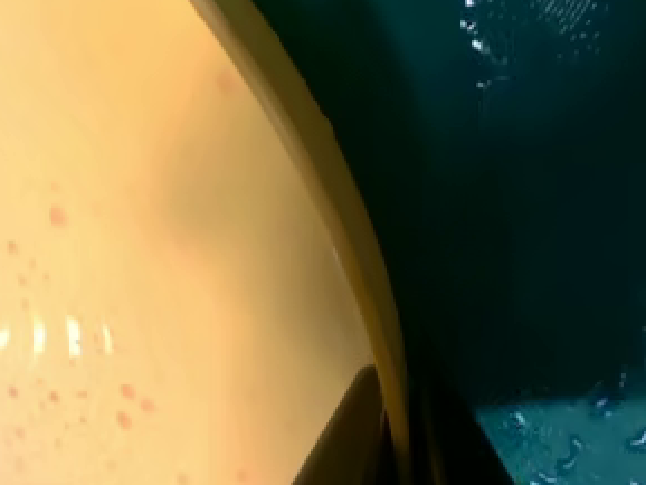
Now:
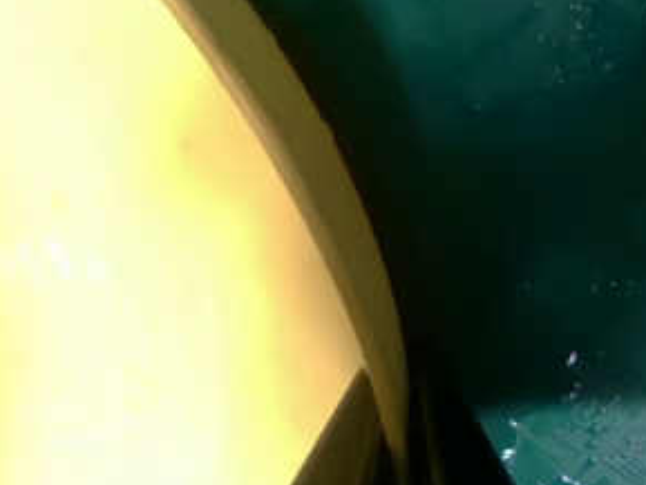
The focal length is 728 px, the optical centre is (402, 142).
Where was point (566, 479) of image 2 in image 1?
out of view
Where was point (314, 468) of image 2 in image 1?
on the gripper
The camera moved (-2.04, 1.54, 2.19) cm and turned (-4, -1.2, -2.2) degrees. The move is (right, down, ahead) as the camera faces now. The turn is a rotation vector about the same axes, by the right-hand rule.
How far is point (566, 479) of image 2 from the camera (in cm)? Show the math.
Same point in image 1: out of view, so can't triangulate
Depth ~ 9.9 cm
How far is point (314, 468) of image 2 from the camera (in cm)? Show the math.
Same point in image 1: it moves with the camera, so can't triangulate
Depth ~ 6.6 cm
